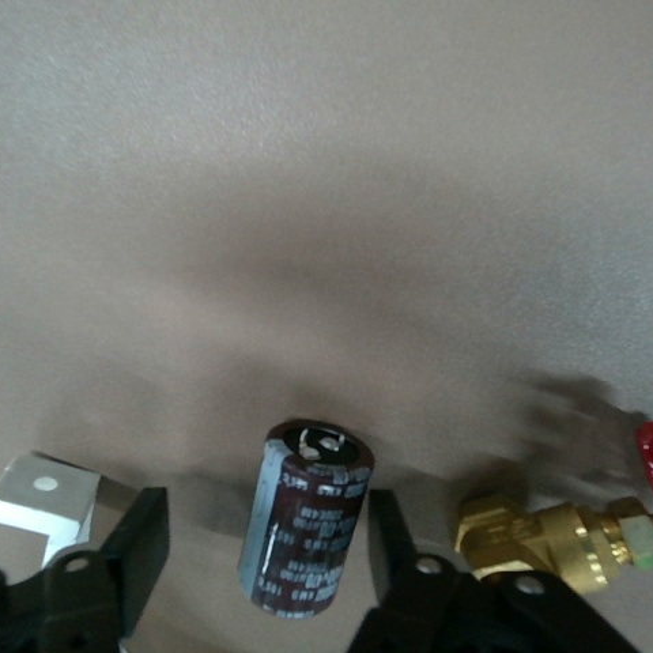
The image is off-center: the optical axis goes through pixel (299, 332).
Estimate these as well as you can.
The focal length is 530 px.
camera frame is x right, y down, z forward. where is the electrolytic capacitor, in cm?
(0.4, 3.6, 13.2)
